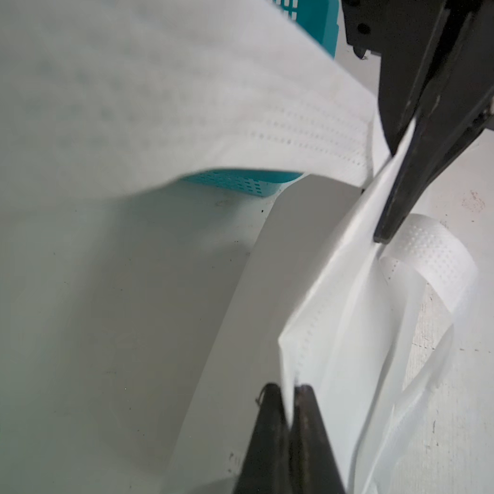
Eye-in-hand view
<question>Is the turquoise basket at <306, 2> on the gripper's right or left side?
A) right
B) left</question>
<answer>A</answer>
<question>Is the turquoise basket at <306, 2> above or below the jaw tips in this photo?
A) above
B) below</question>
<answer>A</answer>
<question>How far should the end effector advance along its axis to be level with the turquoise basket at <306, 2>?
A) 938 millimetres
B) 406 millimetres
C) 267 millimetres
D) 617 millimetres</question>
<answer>B</answer>
